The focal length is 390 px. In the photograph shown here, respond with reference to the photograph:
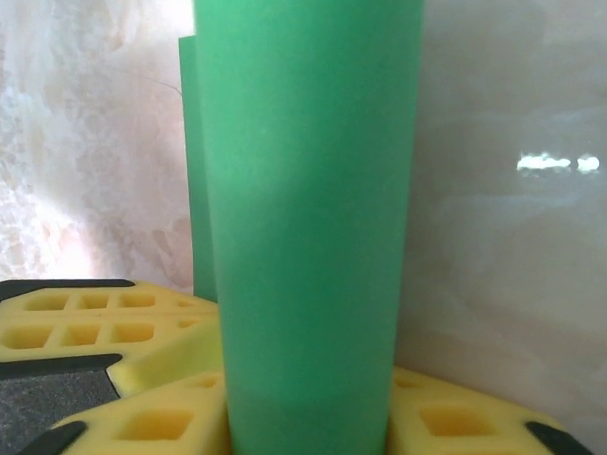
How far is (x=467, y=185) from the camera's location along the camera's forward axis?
6.9 cm

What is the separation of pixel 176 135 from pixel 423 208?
0.083m

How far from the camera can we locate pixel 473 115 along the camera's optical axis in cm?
6.6

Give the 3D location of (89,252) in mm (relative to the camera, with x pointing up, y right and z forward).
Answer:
(-12, -104, 190)

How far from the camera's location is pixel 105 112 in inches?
5.90

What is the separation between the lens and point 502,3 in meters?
0.060

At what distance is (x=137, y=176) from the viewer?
0.473 ft

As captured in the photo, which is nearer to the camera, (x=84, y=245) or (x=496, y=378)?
(x=496, y=378)

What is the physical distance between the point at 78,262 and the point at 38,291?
9.9cm

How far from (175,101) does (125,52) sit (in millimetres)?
32

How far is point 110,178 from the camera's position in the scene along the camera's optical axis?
0.159m

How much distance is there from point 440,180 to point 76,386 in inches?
3.33

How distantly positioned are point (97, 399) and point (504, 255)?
0.284ft

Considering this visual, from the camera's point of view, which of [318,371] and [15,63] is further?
[15,63]

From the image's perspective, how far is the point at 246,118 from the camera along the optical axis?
0.047 m

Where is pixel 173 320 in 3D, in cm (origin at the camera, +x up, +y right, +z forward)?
(-2.5, -3.5, 10.7)

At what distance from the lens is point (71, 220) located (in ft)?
0.647

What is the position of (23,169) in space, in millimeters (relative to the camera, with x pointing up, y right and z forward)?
(34, -165, 231)

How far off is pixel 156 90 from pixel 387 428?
0.376ft

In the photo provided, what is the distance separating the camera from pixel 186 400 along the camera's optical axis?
7.1 centimetres

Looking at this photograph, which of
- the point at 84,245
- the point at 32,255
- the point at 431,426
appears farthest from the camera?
the point at 32,255

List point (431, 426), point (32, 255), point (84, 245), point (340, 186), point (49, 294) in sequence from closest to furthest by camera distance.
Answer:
point (340, 186), point (431, 426), point (49, 294), point (84, 245), point (32, 255)

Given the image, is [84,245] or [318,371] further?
[84,245]
